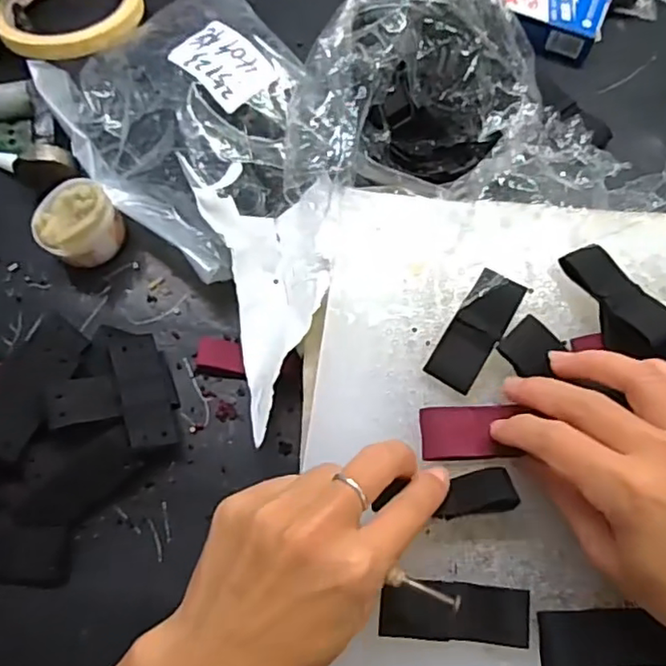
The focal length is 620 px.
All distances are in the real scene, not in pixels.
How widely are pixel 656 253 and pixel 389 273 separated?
0.14m

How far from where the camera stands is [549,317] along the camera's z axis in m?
0.32

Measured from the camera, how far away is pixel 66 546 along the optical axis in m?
0.33

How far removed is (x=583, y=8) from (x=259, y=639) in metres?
0.43

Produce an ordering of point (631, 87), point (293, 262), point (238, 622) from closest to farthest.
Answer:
point (238, 622) → point (293, 262) → point (631, 87)

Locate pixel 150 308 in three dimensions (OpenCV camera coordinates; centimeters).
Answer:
(-10.8, -1.4, 37.8)

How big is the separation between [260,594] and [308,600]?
18mm

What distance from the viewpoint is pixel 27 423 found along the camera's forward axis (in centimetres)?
32.7

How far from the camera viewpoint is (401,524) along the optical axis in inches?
9.64

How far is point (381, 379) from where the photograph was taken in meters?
0.31

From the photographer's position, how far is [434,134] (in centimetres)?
37.6

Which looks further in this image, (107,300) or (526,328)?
(107,300)

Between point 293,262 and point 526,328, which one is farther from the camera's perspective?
point 293,262

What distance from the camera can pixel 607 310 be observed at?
1.004ft

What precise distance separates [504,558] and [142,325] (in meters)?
0.24

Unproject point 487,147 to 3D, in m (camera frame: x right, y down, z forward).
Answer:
(0.091, -0.108, 0.368)

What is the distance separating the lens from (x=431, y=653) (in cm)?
32.7

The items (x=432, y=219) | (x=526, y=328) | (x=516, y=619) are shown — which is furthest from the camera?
(x=432, y=219)

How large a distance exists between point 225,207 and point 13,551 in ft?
0.70

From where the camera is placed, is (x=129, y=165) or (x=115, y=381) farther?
(x=129, y=165)

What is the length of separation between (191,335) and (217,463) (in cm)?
7.8

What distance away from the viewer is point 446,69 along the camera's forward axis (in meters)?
0.35

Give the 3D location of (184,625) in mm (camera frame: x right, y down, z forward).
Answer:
(-57, 112, 232)
